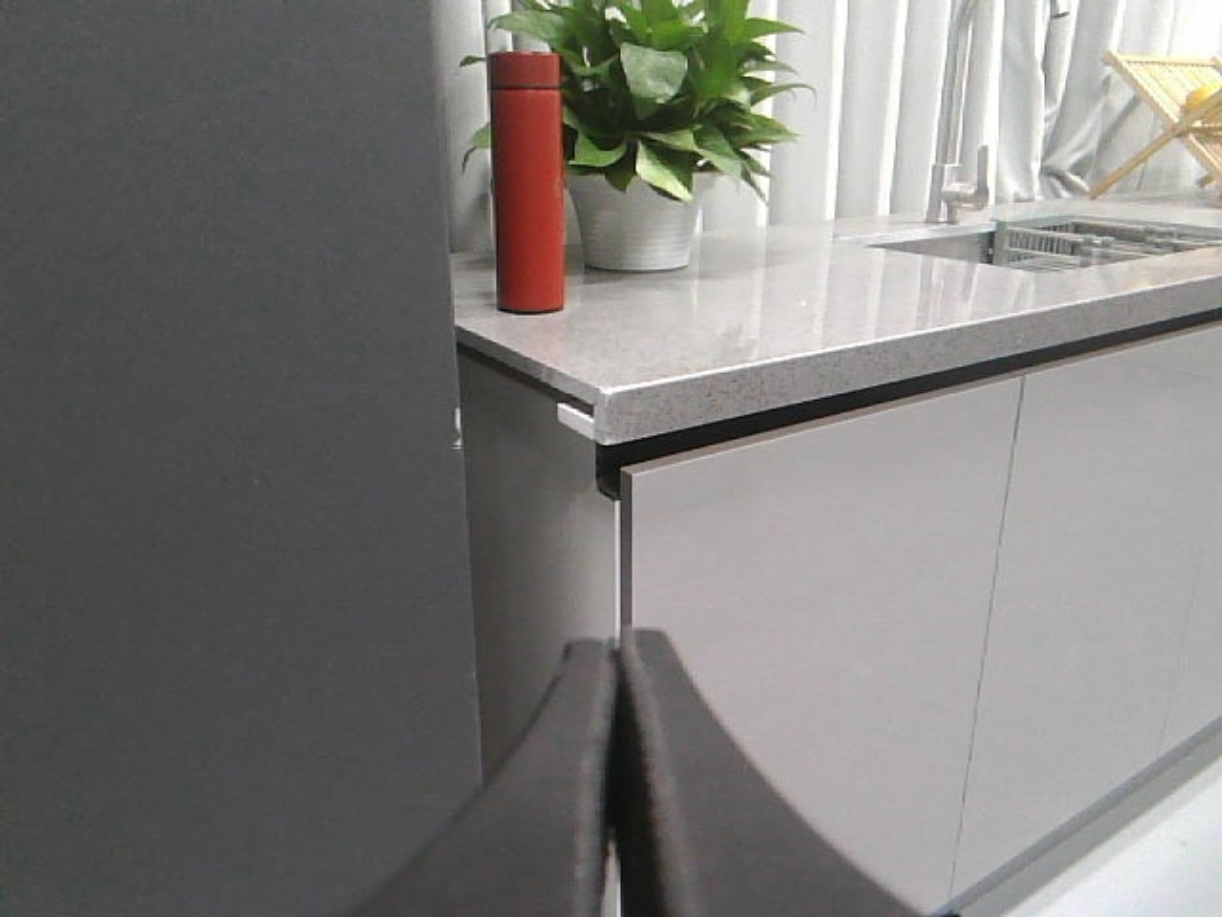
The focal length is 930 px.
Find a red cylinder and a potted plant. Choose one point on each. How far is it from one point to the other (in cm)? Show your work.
Red cylinder: at (524, 77), depth ≈ 85.1 cm
Potted plant: at (663, 85), depth ≈ 98.5 cm
Difference in the image plane ≈ 14.0 cm
Depth difference = 98.5 − 85.1 = 13.4 cm
Total distance = √(difference in the image plane² + depth difference²) = √(14.0² + 13.4²) = 19.4 cm
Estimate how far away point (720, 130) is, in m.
1.06
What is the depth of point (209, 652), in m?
0.49
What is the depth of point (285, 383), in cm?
47.6
